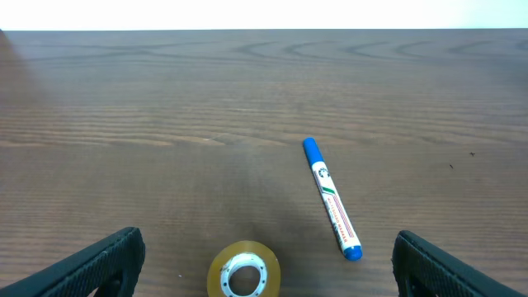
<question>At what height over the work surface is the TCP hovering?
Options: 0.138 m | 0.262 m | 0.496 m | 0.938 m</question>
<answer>0.138 m</answer>
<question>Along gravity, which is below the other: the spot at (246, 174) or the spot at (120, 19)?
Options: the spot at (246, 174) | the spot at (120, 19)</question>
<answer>the spot at (246, 174)</answer>
